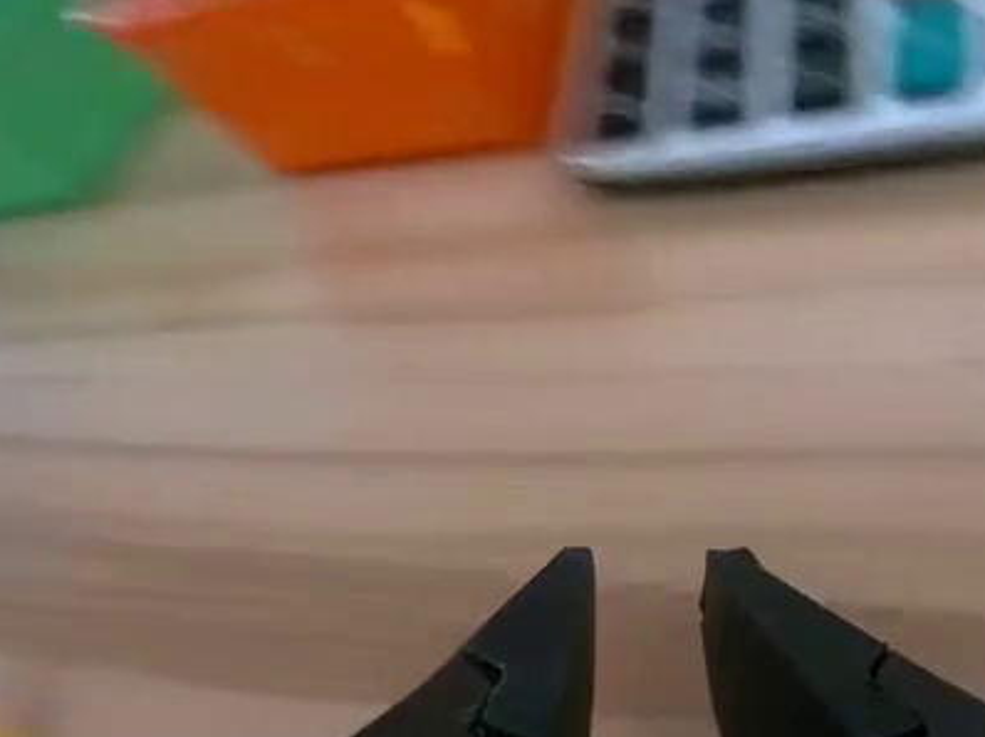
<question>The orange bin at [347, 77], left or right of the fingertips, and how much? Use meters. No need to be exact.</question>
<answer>0.07 meters left</answer>
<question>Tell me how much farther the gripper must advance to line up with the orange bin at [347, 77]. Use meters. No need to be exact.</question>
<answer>0.12 meters</answer>
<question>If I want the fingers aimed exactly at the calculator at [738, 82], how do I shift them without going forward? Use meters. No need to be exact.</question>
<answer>0.02 meters right / 0.07 meters up</answer>
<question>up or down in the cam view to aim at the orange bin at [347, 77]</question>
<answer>Up</answer>
